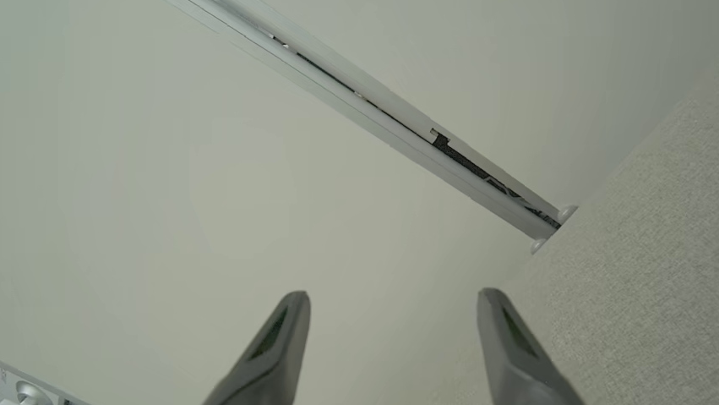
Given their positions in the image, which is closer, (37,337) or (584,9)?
(584,9)

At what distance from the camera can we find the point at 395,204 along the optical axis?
71.7cm

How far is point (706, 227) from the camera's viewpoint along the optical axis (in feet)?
0.753

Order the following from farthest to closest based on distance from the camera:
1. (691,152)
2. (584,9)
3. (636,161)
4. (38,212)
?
(38,212) > (584,9) > (636,161) > (691,152)

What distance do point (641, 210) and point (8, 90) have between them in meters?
0.932

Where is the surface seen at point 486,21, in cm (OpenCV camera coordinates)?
(17.9, -25.6, 59.4)

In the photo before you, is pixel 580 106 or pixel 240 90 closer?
pixel 580 106

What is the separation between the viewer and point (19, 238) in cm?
86.5

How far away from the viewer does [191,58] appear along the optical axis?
0.688m

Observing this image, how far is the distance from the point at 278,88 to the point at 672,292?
0.603 meters

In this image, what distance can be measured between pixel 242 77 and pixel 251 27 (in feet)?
0.247

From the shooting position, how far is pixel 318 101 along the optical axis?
685mm

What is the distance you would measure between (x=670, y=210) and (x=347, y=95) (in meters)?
0.501

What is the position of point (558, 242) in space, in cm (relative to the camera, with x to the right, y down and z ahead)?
(19.6, 3.9, 39.5)

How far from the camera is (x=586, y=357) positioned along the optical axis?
0.256 m

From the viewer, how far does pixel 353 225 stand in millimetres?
745

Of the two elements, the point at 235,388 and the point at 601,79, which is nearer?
the point at 235,388

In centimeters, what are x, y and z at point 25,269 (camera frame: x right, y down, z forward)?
(-70.1, 14.1, 89.4)

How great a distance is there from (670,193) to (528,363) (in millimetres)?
274

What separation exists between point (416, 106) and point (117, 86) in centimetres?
49.3

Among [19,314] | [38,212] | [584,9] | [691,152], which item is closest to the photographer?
[691,152]

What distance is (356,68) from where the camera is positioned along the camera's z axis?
662mm

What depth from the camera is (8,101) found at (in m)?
0.740
